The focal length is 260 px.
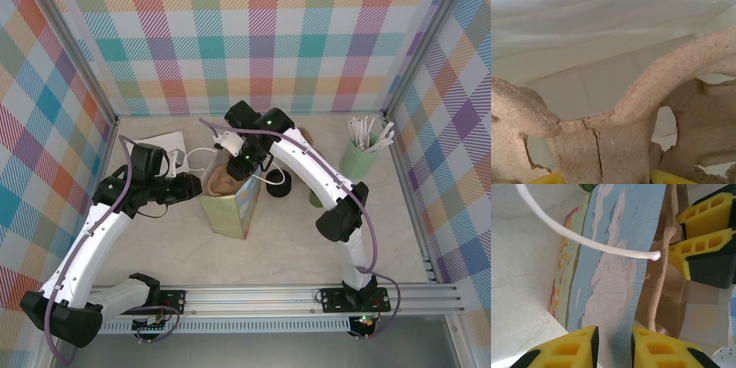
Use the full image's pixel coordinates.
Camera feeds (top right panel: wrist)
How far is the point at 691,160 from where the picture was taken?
0.108 meters

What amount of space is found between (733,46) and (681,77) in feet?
0.052

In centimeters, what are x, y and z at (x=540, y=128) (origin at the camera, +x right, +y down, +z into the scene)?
(-2.0, 1.0, 7.2)

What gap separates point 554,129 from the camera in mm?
72

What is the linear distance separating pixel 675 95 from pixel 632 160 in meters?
0.036

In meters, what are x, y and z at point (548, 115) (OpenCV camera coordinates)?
(-0.018, 0.006, 0.073)

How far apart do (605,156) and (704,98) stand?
48 millimetres

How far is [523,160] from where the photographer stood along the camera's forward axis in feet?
0.335

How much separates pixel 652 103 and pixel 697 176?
5.5 centimetres

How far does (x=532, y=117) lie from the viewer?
71mm

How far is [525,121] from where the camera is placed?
71 millimetres

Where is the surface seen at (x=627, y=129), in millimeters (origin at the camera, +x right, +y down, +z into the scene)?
(4, 11, 74)

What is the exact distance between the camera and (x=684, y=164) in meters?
0.108

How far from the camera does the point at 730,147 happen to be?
4.21 inches

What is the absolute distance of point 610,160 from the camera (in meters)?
0.073

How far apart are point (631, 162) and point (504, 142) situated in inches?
2.09

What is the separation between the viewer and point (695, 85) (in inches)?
3.87
